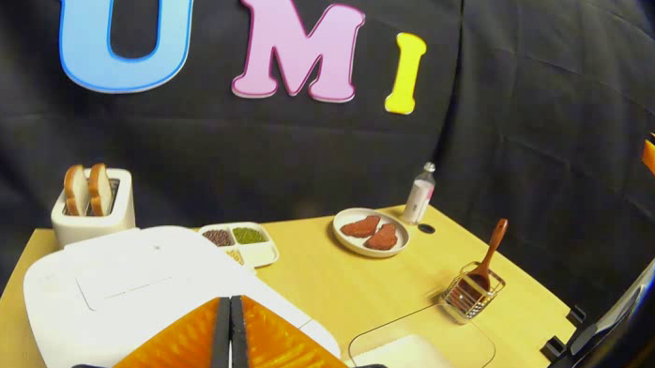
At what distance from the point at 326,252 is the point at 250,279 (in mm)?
412

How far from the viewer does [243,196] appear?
2.463ft

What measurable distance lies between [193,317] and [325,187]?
77.3 centimetres

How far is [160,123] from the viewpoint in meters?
0.55

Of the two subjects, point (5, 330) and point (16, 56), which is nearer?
point (5, 330)

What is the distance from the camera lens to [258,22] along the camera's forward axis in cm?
57.0

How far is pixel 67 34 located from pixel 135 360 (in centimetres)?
64.0

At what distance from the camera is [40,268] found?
0.18 meters

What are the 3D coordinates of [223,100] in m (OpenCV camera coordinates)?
(-0.223, -0.211, 0.613)

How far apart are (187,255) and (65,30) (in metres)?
0.55

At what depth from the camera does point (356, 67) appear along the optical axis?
0.74 m

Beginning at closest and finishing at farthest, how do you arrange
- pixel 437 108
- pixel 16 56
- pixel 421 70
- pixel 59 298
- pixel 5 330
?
pixel 59 298 < pixel 5 330 < pixel 16 56 < pixel 421 70 < pixel 437 108

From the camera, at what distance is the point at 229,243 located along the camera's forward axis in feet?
2.00

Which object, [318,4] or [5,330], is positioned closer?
[5,330]

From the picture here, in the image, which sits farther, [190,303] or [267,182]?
[267,182]

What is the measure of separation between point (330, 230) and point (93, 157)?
60.1 cm

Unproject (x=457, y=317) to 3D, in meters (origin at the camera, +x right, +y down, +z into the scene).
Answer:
(0.291, 0.301, 0.521)

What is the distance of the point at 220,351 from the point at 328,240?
0.64m

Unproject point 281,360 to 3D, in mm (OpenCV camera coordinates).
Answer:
(-10, 68, 86)

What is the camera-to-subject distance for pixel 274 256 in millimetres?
599

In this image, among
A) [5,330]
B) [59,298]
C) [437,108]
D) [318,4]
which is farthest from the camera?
[437,108]

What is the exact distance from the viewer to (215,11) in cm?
50.7

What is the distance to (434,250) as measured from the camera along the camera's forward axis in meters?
0.76
